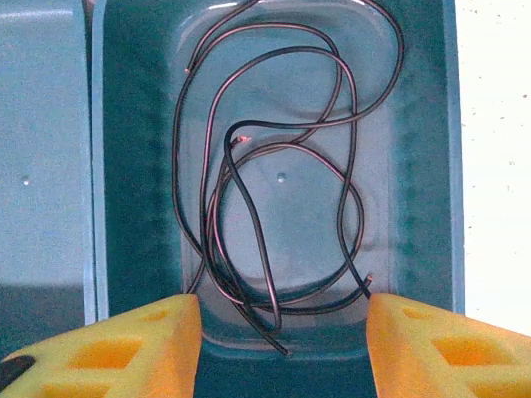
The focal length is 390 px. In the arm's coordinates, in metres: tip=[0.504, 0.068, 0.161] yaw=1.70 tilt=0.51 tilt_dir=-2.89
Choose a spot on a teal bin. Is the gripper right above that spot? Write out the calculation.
Teal bin: pixel (23, 165)
Where the gripper would land: (299, 238)
Gap right in the picture ≈ -0.177 m
Gap up in the picture ≈ 0.048 m
Picture right, in the arm's axes = (cos(yaw), sin(yaw)) = (cos(1.70), sin(1.70)) = (-0.129, 0.992)
Picture up, in the arm's axes = (-sin(yaw), cos(yaw)) = (-0.992, -0.129)
Move = gap right × picture right + gap up × picture up = -0.177 × (-0.129, 0.992) + 0.048 × (-0.992, -0.129) = (-0.025, -0.182) m
Target = tip + move = (0.504, 0.068) + (-0.025, -0.182) = (0.479, -0.114) m
Length of the move = √((-0.025)² + (-0.182)²) = 0.184 m
Lined up (within 0.02 m)? 0.184 ≥ 0.02, so no
